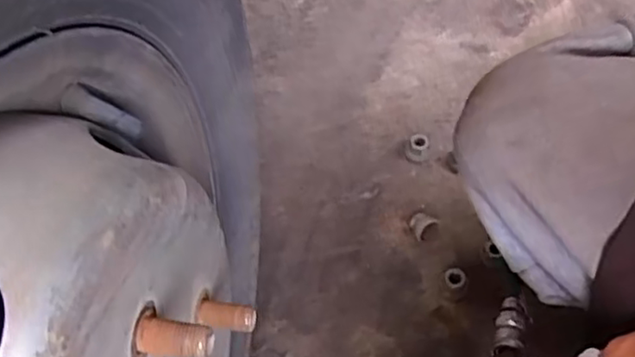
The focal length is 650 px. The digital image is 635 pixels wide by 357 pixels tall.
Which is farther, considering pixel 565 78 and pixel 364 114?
pixel 364 114

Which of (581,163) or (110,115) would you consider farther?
(581,163)

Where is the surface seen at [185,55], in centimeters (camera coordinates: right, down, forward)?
(-6.9, -6.5, 34.5)

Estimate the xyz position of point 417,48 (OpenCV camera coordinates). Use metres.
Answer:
(0.138, -0.180, 0.908)

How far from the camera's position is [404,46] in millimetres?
908

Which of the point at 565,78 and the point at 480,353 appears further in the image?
the point at 480,353

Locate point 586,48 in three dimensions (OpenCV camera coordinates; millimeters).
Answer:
(182, -88, 443)

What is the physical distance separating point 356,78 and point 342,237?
0.249 m

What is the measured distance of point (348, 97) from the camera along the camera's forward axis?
875mm

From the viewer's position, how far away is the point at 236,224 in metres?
0.484

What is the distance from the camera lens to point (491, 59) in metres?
0.883

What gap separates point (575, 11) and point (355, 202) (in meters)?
0.431

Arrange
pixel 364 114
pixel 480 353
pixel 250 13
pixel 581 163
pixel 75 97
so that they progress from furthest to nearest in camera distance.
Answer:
pixel 250 13 → pixel 364 114 → pixel 480 353 → pixel 581 163 → pixel 75 97

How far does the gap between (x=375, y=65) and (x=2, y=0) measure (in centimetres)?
75.0

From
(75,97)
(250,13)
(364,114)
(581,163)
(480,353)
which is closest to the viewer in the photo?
(75,97)

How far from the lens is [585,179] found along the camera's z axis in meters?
0.399

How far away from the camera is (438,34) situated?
0.918m

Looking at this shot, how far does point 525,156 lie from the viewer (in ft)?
1.364

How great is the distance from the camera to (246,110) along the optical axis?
0.440 meters

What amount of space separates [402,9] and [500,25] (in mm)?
141

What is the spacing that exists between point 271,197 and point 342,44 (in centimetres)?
27.2

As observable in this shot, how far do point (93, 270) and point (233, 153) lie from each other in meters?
0.240

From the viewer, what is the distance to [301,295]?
2.356 feet
